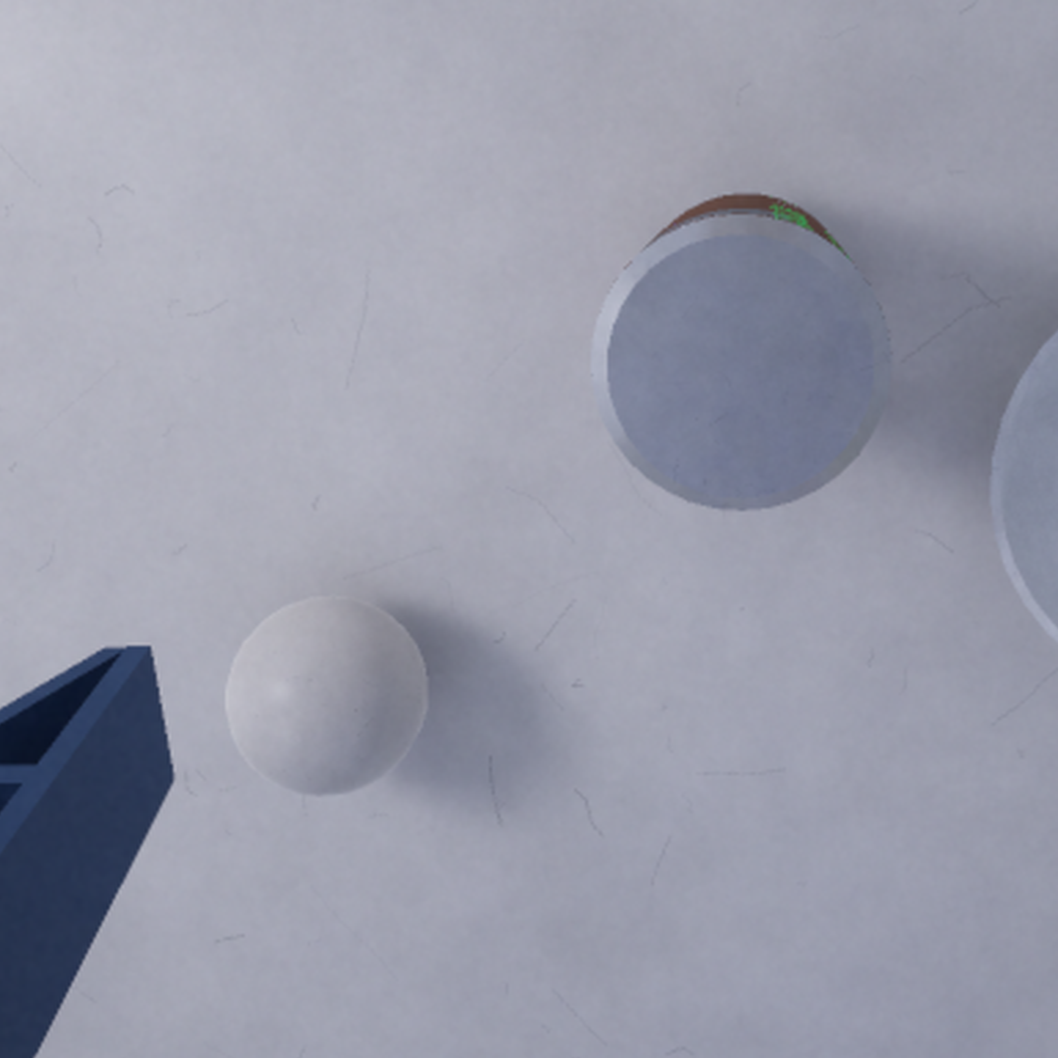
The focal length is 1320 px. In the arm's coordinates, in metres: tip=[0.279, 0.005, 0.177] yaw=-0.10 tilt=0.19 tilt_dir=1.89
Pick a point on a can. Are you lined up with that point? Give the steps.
Can: at (740, 355)
Going straight down, the gripper lands at: (724, 331)
Offset right in the picture: about 0.003 m
Offset up in the picture: about -0.005 m
Picture right, in the arm's axes = (cos(yaw), sin(yaw)) = (cos(-0.10), sin(-0.10)) = (0.995, -0.100)
Picture up, in the arm's axes = (-sin(yaw), cos(yaw)) = (0.100, 0.995)
Move = offset right * picture right + offset up * picture up = 0.003 * (0.995, -0.100) + (-0.005) * (0.100, 0.995) = (0.002, -0.005) m
Target = tip + move = (0.279, 0.005) + (0.002, -0.005) = (0.281, 0.000) m
Length of the move = sqrt(0.002^2 + (-0.005)^2) = 0.005 m
Lined up (within 0.02 m)? 0.005 < 0.02, so yes
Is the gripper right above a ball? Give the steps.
Ball: at (325, 696)
Going straight down, the gripper lands at: (724, 331)
Offset right in the picture: about -0.117 m
Offset up in the picture: about -0.114 m
Picture right, in the arm's axes = (cos(yaw), sin(yaw)) = (cos(-0.10), sin(-0.10)) = (0.995, -0.100)
Picture up, in the arm's axes = (-sin(yaw), cos(yaw)) = (0.100, 0.995)
Move = offset right * picture right + offset up * picture up = -0.117 * (0.995, -0.100) + (-0.114) * (0.100, 0.995) = (-0.128, -0.102) m
Target = tip + move = (0.279, 0.005) + (-0.128, -0.102) = (0.151, -0.097) m
Length of the move = sqrt((-0.128)^2 + (-0.102)^2) = 0.164 m
Lined up (within 0.02 m)? 0.164 >= 0.02, so no
